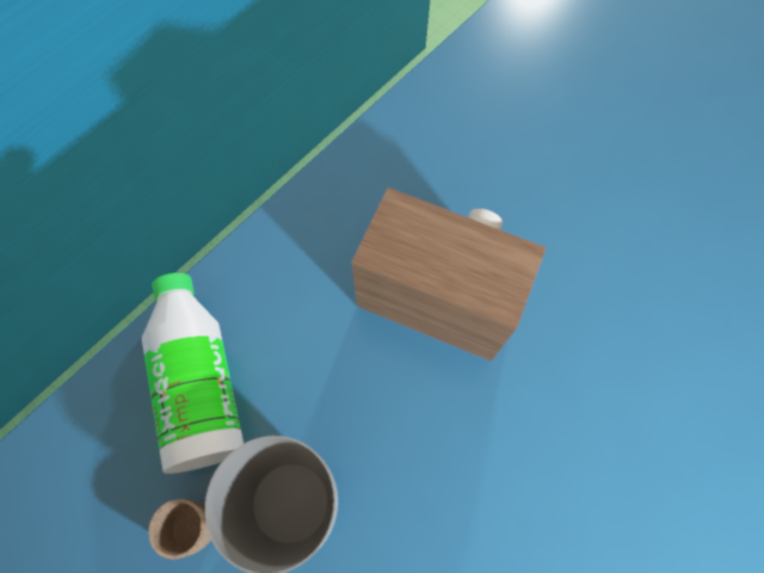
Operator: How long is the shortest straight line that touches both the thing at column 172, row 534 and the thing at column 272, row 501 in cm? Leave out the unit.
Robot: 1.9
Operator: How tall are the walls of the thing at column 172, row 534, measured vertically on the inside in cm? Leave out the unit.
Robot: 3.7
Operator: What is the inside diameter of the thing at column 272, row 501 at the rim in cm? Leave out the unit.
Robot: 7.7
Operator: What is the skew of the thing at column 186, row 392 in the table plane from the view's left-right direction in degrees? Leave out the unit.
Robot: 73
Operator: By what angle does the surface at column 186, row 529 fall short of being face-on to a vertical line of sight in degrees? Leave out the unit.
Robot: 0
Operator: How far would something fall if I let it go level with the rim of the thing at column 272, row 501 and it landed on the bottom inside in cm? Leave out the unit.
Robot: 8.4
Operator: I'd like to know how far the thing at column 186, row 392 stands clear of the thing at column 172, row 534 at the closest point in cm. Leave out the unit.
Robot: 2.1
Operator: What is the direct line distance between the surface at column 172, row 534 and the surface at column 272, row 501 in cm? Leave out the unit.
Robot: 7.6
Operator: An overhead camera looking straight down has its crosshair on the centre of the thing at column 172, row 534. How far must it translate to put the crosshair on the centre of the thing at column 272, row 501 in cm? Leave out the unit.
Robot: 7.4
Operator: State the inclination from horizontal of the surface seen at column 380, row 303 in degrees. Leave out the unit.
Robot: 90
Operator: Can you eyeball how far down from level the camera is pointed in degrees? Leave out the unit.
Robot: 70
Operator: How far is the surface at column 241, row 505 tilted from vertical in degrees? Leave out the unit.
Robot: 13
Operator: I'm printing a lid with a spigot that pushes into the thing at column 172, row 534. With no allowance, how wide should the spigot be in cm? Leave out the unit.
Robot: 3.3
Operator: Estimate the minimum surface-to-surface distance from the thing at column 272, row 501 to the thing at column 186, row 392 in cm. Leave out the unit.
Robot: 1.3
